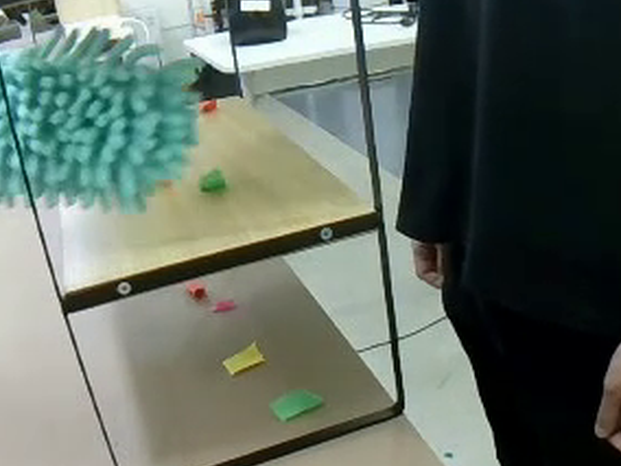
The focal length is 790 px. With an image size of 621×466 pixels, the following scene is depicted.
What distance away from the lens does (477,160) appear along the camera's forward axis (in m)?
0.638

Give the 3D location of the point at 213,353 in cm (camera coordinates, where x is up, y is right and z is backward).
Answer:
(-10.5, -8.7, -68.7)

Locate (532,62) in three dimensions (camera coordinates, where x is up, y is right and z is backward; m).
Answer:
(0.129, 0.163, -0.562)

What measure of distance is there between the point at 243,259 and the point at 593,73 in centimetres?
27.9

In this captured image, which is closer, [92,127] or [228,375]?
[92,127]

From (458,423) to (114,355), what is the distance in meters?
1.307

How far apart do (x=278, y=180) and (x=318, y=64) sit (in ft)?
4.980

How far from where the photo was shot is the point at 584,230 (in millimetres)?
575

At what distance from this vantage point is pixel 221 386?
0.637 m

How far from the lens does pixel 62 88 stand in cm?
46.7

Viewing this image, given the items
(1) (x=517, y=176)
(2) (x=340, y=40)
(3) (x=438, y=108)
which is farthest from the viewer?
(2) (x=340, y=40)

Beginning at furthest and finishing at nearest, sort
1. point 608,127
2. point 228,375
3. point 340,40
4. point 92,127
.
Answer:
point 340,40 → point 228,375 → point 608,127 → point 92,127

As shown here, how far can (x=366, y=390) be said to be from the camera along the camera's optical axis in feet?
1.960

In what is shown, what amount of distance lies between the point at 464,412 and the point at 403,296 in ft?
2.153

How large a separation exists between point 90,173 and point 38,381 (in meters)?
0.298

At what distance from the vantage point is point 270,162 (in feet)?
2.044

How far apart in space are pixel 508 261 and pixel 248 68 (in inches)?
55.73

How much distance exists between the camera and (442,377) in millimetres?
2047

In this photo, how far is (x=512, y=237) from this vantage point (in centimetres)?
62.3

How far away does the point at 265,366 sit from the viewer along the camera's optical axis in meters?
0.654

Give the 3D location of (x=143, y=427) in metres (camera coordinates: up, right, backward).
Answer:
(-0.151, -0.134, -0.599)

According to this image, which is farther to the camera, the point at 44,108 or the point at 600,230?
the point at 600,230
